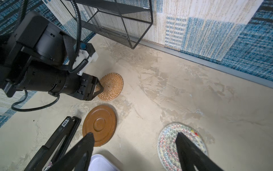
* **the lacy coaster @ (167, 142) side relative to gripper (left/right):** right
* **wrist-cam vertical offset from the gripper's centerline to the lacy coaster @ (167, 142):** down by 13 cm
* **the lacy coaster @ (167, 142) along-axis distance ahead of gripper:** 9 cm
